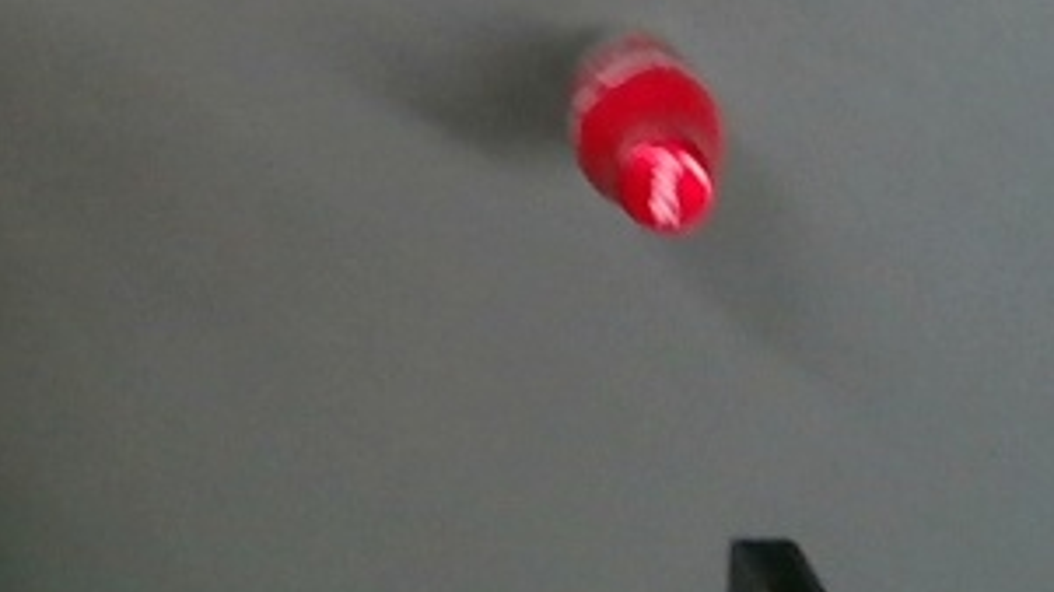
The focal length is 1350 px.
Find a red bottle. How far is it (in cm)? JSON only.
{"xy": [646, 117], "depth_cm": 43.3}
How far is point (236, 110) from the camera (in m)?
0.600
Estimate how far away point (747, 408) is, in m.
0.599
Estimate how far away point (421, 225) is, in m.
0.600
